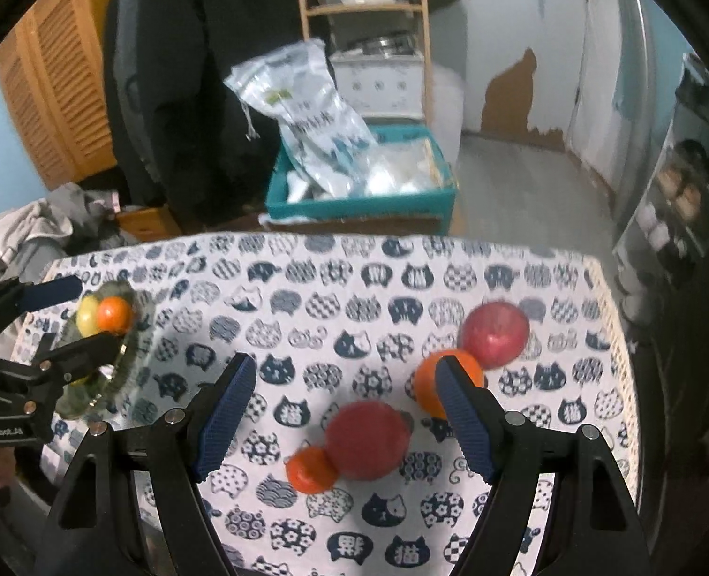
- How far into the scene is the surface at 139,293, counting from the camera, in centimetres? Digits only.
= 38
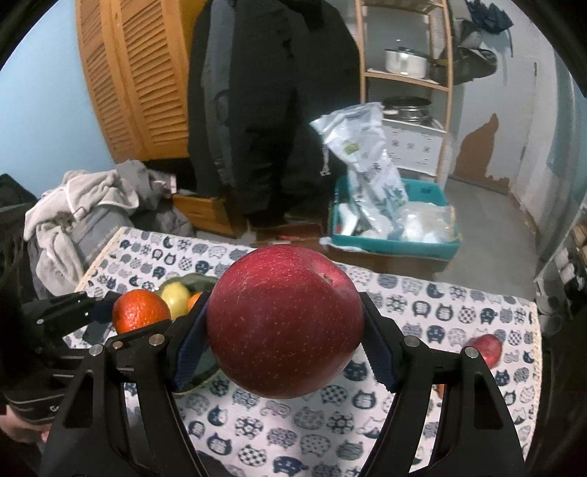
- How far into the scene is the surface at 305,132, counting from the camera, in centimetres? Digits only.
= 55
